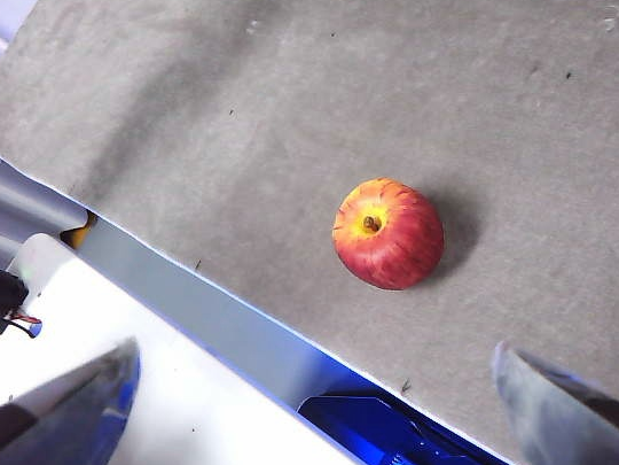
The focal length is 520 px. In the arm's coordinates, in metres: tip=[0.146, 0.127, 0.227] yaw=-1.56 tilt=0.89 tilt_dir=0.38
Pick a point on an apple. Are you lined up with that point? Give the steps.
Apple: at (388, 233)
Going straight down, the gripper lands at: (462, 441)
Offset right in the image ≈ -0.022 m
Offset up in the image ≈ 0.116 m
Image right, in the arm's axes = (cos(yaw), sin(yaw)) = (cos(-1.56), sin(-1.56)) = (0.011, -1.000)
Image up, in the arm's axes = (-sin(yaw), cos(yaw)) = (1.000, 0.011)
Move = offset right × image right + offset up × image up = -0.022 × (0.011, -1.000) + 0.116 × (1.000, 0.011) = (0.116, 0.023) m
Goal = tip + move = (0.146, 0.127) + (0.116, 0.023) = (0.262, 0.150) m
Distance to move = √(0.116² + 0.023²) = 0.118 m
Lined up (within 0.02 m)? 0.118 ≥ 0.02, so no
